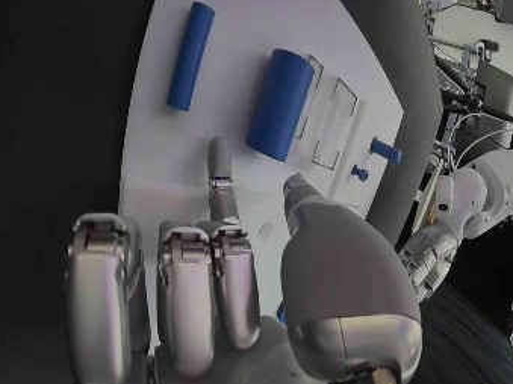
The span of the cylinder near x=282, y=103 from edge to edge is three centimetres.
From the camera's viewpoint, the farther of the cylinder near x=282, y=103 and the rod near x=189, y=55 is the cylinder.
